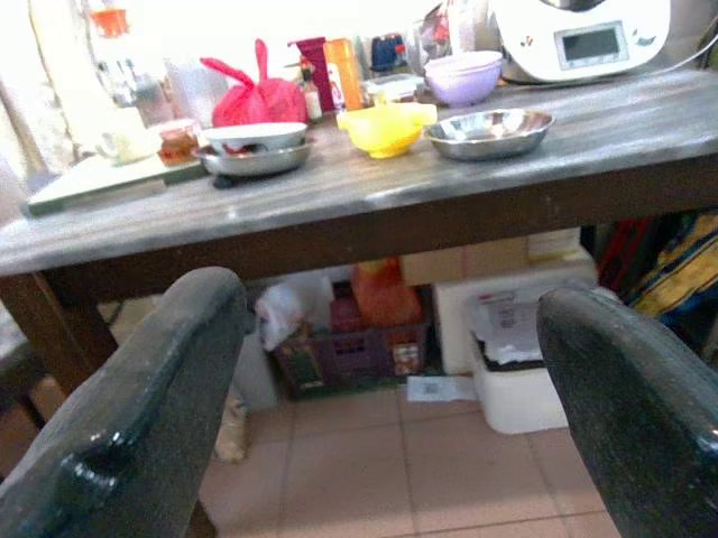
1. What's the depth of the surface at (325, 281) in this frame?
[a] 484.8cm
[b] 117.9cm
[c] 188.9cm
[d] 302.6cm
[b] 117.9cm
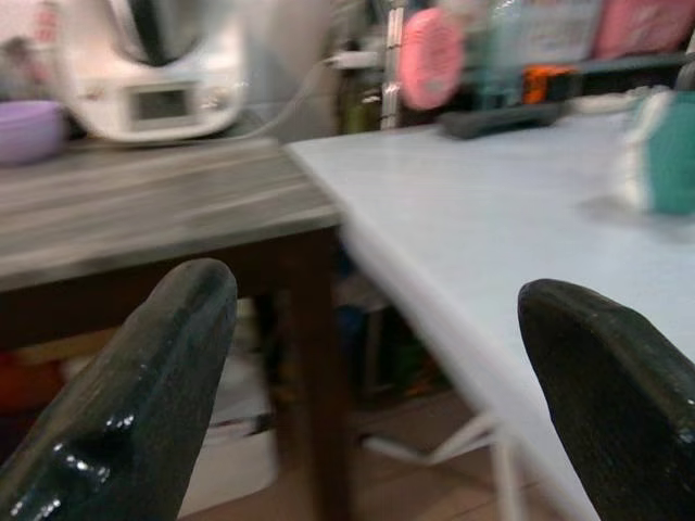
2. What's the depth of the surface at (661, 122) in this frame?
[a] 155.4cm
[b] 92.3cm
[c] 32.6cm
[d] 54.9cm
[c] 32.6cm
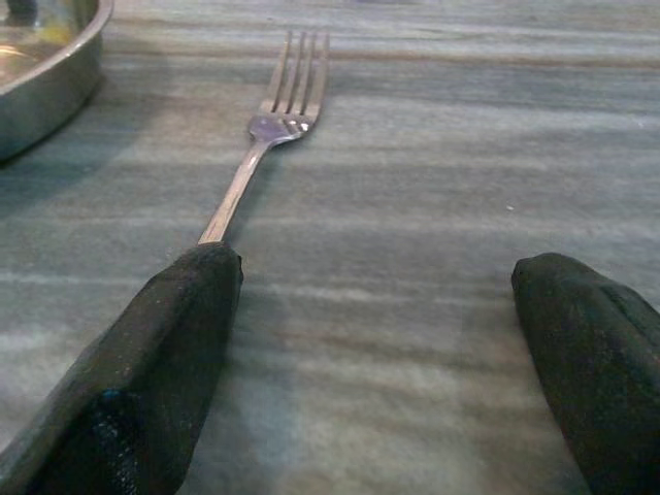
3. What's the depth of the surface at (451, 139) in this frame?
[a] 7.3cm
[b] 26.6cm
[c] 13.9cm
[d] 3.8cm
[c] 13.9cm
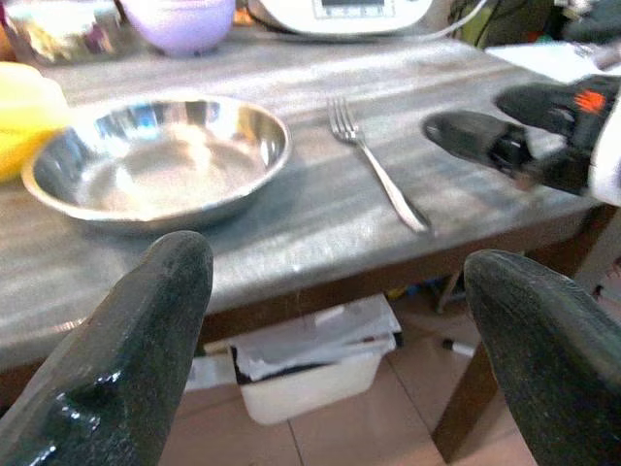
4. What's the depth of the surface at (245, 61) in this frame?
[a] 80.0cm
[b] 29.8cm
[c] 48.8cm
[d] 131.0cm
[c] 48.8cm
